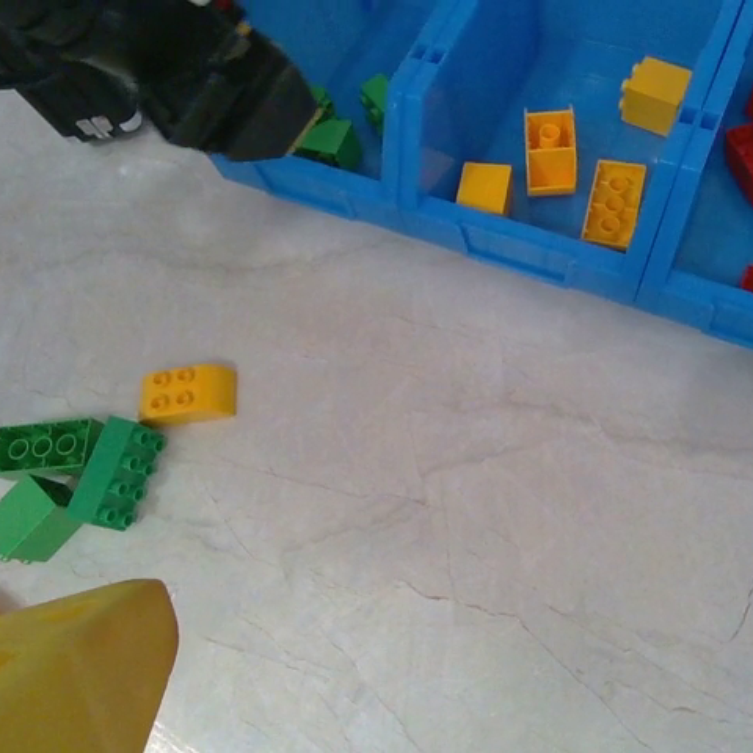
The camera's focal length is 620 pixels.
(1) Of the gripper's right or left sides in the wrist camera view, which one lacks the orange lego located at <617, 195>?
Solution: left
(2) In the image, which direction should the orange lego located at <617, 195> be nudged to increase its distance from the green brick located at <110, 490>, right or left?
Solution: right
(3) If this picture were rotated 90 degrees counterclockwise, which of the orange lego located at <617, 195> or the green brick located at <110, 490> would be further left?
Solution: the orange lego
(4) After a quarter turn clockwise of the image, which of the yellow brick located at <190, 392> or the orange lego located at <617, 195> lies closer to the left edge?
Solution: the yellow brick
